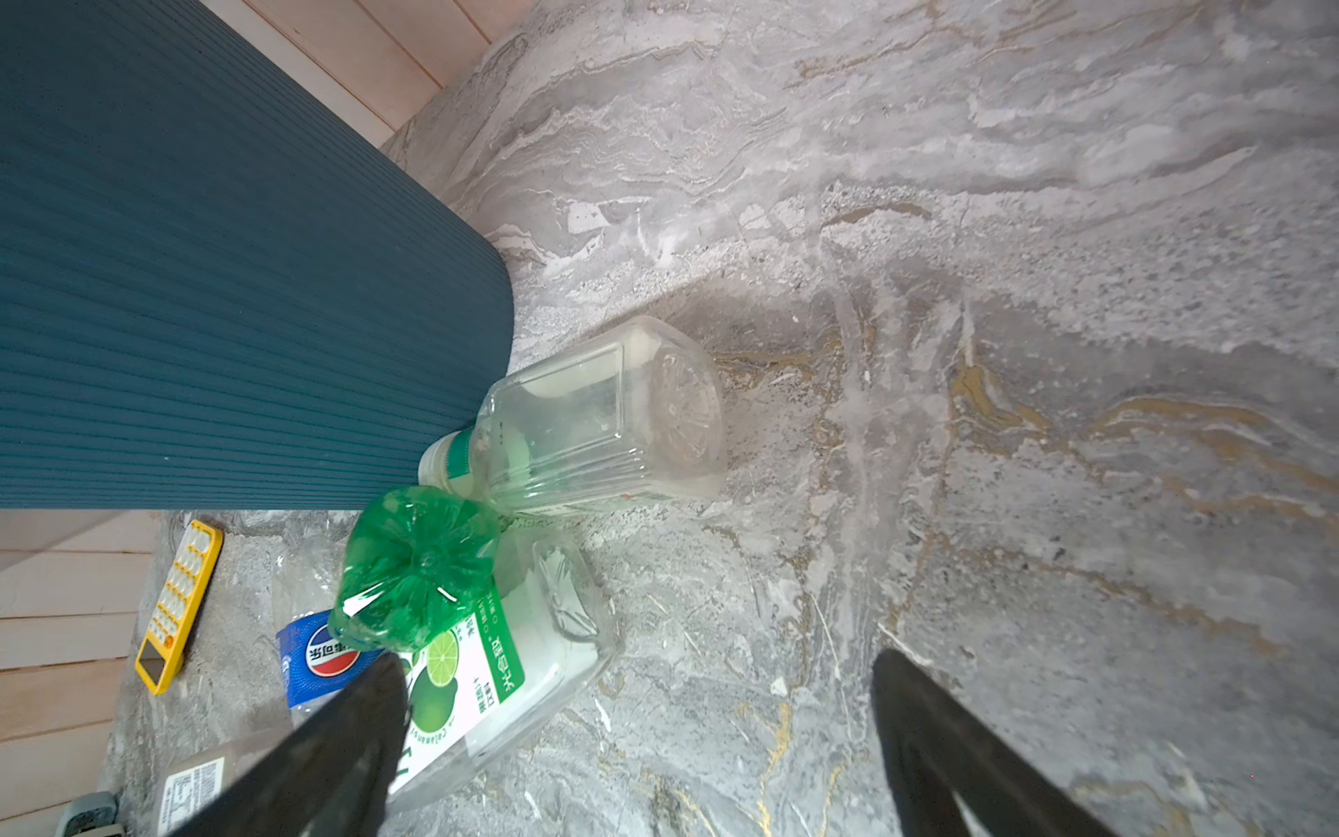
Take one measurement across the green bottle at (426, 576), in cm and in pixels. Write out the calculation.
Real size ≈ 5.1 cm
Edges: (345, 556), (487, 591)
Size in pixels = sqrt((487 - 345)^2 + (591 - 556)^2) = 146 px
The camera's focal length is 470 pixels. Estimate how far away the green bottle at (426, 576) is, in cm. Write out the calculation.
Depth = focal length * real size / size in pixels = 470 * 5.1 / 146 = 16.4 cm
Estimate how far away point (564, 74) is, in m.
0.329
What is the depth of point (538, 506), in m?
0.192
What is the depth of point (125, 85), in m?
0.143
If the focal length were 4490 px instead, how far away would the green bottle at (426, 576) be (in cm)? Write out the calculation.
Depth = focal length * real size / size in pixels = 4490 * 5.1 / 146 = 156.8 cm
